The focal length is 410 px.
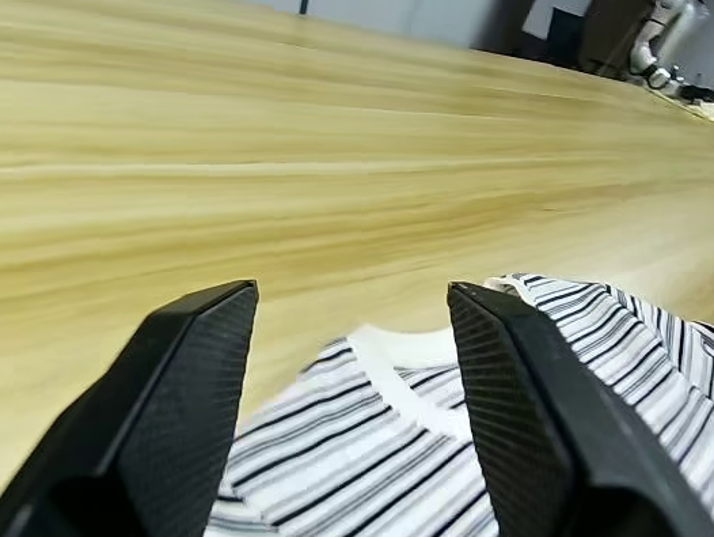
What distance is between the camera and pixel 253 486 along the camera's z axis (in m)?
0.18

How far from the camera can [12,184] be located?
0.26 m

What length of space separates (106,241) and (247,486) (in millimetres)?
166

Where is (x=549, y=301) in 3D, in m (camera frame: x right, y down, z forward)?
(0.147, 0.025, 0.311)

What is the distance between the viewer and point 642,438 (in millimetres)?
52

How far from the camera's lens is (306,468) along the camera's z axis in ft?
0.61

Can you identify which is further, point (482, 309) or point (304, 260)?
point (304, 260)

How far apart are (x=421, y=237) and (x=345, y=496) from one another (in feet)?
0.72

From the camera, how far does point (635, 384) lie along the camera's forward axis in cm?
26.6

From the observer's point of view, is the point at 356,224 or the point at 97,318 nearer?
the point at 97,318

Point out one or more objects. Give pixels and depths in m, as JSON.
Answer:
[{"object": "collar", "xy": [394, 366], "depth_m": 0.237}]

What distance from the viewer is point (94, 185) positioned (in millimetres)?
279

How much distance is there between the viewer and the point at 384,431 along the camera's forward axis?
20.7 centimetres

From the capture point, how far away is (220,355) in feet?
0.27

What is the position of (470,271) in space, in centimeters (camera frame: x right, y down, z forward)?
(9.3, 0.2, 33.4)

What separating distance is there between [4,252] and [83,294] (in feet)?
0.16

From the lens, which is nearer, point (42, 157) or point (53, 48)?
point (42, 157)

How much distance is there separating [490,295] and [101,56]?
0.47 meters
